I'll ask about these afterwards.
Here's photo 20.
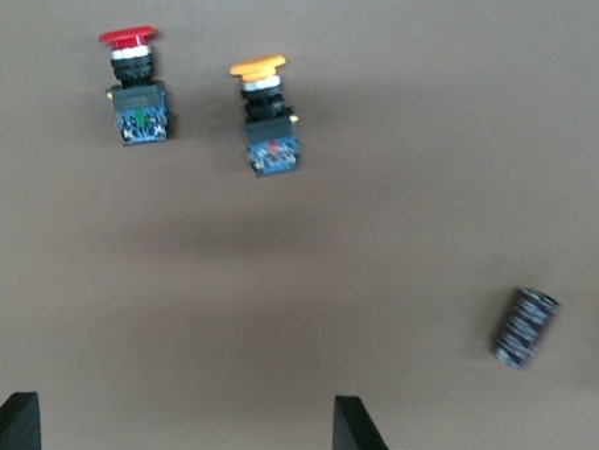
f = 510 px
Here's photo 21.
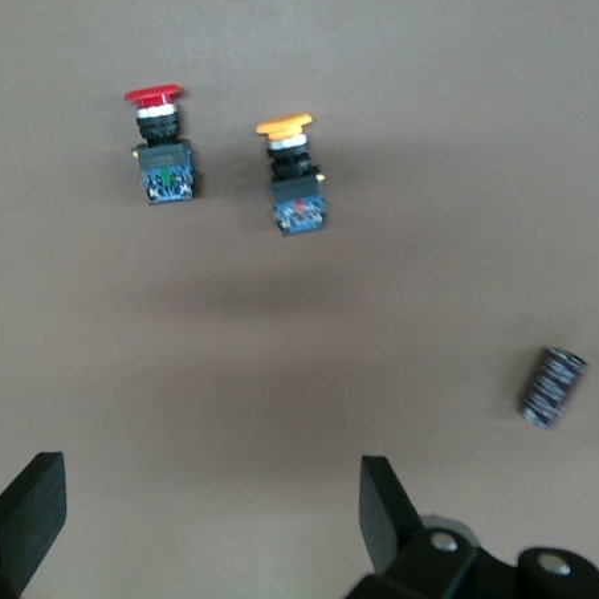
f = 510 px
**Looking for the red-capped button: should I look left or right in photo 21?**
left

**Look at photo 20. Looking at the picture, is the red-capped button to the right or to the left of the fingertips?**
left

